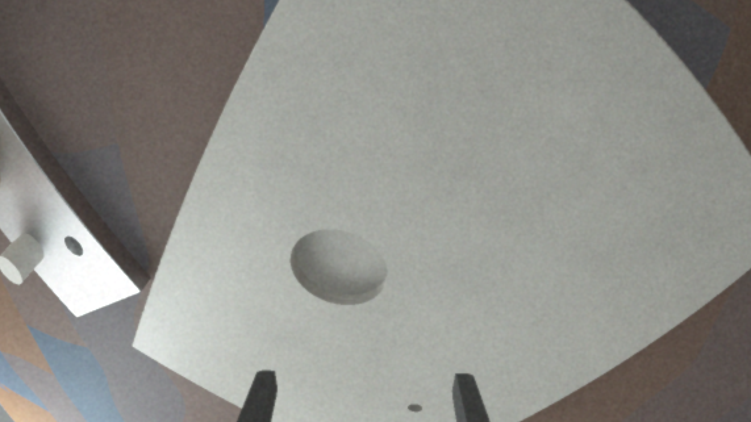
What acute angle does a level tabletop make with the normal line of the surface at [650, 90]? approximately 90°
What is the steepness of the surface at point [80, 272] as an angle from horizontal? approximately 0°
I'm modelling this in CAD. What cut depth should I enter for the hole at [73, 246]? approximately 0.4cm
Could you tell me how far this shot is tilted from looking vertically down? approximately 35°
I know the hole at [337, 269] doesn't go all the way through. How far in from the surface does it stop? approximately 0.5cm
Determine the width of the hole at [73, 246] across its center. approximately 1.1cm
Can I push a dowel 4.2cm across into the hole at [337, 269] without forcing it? nope
